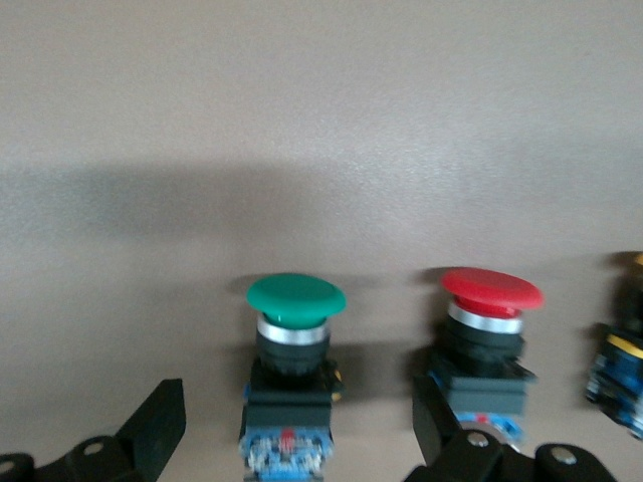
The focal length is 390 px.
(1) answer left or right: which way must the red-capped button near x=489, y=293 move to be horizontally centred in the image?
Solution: Left
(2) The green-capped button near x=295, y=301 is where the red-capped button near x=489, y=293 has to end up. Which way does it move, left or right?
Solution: Left
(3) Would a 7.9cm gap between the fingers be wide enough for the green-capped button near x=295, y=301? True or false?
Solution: True
